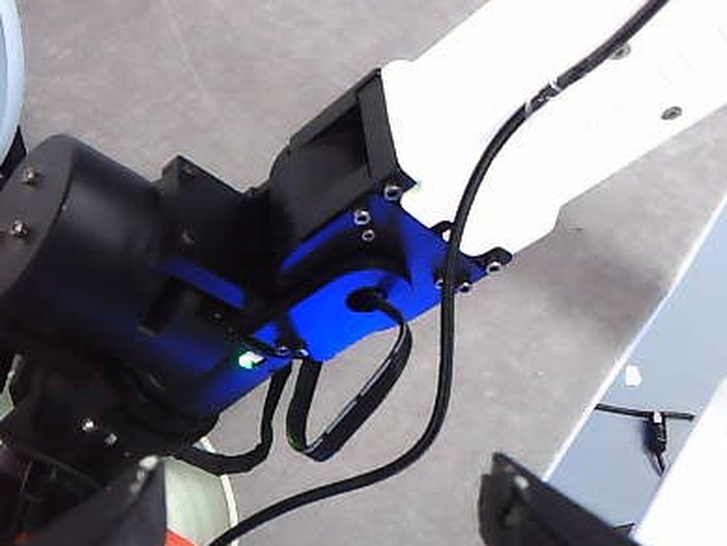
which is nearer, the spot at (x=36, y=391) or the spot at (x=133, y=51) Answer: The spot at (x=36, y=391).
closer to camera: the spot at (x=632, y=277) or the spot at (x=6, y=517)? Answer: The spot at (x=6, y=517).
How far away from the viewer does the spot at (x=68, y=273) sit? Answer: About 24.6 cm.
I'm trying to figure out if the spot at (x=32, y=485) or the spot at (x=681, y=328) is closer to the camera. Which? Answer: The spot at (x=32, y=485).
